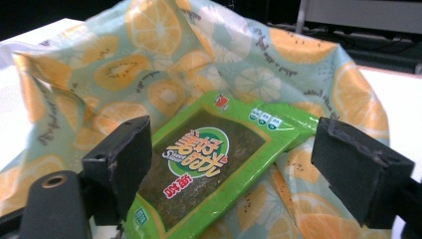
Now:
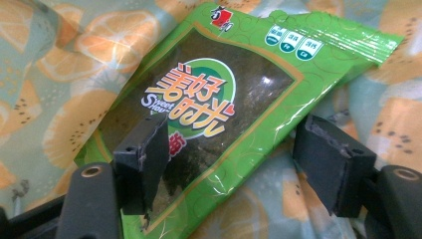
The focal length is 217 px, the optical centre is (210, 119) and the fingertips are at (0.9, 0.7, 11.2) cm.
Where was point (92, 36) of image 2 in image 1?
[104, 119]
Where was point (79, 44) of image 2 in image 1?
[96, 124]
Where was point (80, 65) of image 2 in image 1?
[96, 138]
